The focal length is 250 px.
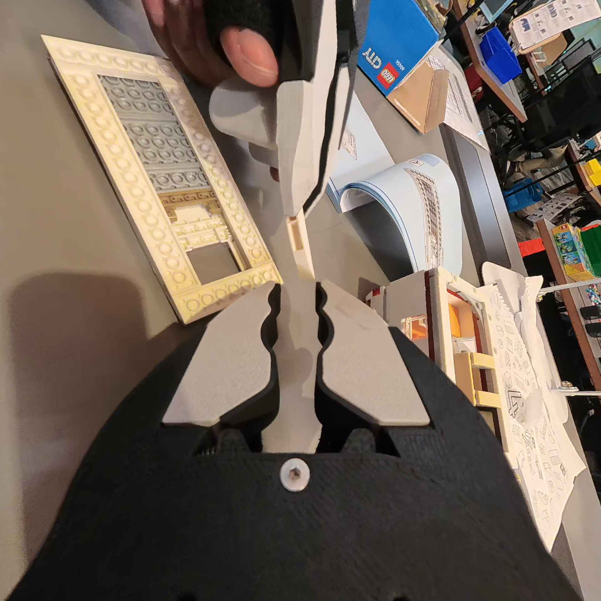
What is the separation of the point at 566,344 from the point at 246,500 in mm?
1772

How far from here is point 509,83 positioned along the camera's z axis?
1.890 metres

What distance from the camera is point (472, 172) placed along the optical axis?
1.457 ft

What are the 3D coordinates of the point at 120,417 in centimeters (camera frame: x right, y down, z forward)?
(-4.6, 3.0, 6.4)

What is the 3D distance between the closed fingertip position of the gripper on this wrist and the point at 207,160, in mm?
101

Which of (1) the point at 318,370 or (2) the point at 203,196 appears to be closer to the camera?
(1) the point at 318,370

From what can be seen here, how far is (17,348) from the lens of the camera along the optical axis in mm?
103

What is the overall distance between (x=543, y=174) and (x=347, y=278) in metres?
5.873

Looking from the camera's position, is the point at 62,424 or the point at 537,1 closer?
the point at 62,424

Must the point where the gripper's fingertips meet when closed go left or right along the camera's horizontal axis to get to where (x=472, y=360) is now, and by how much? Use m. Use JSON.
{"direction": "right", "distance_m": 0.114}

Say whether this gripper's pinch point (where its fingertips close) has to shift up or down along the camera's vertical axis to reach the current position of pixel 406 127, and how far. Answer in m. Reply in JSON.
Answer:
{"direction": "up", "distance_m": 0.233}

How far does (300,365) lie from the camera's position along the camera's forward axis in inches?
6.68

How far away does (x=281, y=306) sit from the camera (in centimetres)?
17.4

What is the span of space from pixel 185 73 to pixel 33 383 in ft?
0.653

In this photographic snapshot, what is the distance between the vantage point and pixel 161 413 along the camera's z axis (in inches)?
2.56

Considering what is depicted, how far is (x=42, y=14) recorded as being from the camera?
14.2cm

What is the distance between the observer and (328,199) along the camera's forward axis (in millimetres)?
229

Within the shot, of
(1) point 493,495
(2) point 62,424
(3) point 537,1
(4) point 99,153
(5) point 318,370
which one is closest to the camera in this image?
(1) point 493,495

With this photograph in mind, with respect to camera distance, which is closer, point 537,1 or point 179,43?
point 179,43

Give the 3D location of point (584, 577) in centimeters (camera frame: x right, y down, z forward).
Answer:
(31.9, 31.1, 28.3)

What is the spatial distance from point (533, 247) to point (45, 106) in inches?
144.13

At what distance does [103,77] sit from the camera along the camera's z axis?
141 mm

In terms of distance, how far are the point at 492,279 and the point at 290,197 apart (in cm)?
35.9

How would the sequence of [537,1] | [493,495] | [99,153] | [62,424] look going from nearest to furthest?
[493,495]
[62,424]
[99,153]
[537,1]

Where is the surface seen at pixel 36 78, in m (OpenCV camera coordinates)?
(-0.139, -0.117, 0.132)

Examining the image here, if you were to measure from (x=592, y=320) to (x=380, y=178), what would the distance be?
5.271 feet

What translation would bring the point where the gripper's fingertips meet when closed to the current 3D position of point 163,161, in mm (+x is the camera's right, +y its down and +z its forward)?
(-79, -73, 3)
